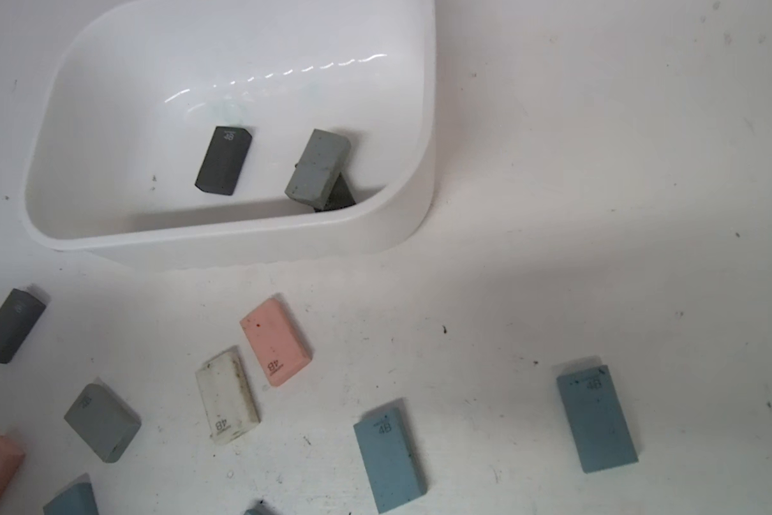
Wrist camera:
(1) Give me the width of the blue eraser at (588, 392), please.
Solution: 2.5 cm
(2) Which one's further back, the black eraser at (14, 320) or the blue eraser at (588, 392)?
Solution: the black eraser
